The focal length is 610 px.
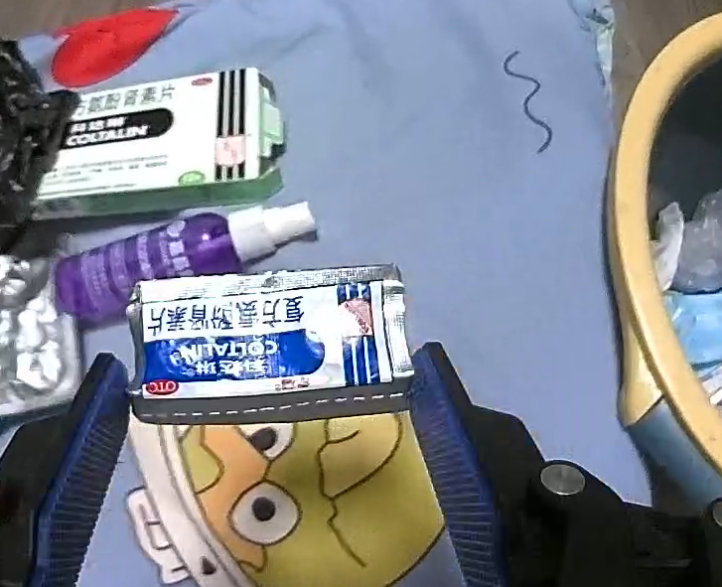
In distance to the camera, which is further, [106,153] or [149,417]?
[106,153]

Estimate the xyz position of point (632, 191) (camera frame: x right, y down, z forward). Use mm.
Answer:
(113, -38, 232)

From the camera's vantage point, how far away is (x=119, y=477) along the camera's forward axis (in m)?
0.257

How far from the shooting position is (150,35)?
1.071ft

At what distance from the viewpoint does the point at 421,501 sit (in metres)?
0.236

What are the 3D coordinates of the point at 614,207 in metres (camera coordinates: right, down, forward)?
(0.105, -0.032, 0.235)

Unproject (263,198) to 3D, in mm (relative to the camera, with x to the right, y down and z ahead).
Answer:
(-46, -45, 286)

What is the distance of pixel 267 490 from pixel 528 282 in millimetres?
139

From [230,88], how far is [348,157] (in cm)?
7.0

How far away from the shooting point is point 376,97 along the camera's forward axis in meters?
0.296

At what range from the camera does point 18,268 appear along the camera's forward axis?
275mm

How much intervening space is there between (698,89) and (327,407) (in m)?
0.261

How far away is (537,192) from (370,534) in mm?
162

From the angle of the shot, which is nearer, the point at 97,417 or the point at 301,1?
the point at 97,417

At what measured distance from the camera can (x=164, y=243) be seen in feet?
0.850

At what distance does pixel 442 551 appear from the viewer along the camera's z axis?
8.96 inches

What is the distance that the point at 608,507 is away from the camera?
7.7cm

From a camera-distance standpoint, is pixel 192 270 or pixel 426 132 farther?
pixel 426 132

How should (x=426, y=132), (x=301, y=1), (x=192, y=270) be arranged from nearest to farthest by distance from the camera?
1. (x=192, y=270)
2. (x=426, y=132)
3. (x=301, y=1)

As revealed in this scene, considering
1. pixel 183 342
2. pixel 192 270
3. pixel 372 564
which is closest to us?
pixel 183 342

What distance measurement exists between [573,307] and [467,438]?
0.553 feet

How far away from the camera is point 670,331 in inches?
8.36

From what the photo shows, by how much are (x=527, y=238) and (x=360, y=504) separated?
131 millimetres
